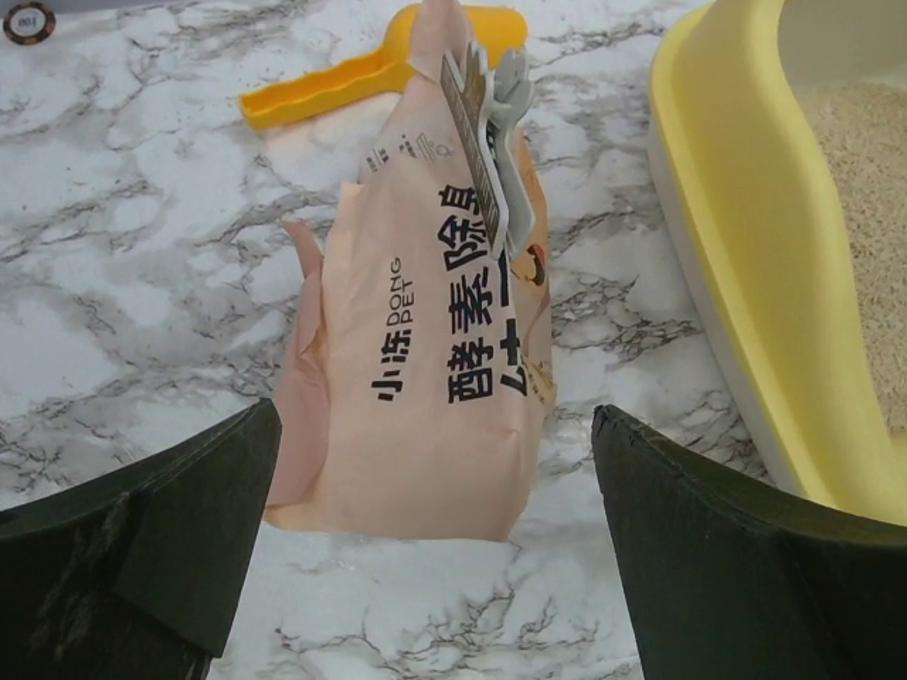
### From the tips of the fingers, how far forward along the approach axis is the litter box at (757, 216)? (in cm)
The forward offset of the litter box from the gripper's fingertips along the approach axis is 15.4 centimeters.

### I want to know the distance between the gripper fingertips and the orange scoop. (in cm)
Measured from the fingertips, the orange scoop is 34.8 centimeters away.

### Does the litter box appear on the left or right relative to the tool tip?
The side of the gripper that the litter box is on is the right.

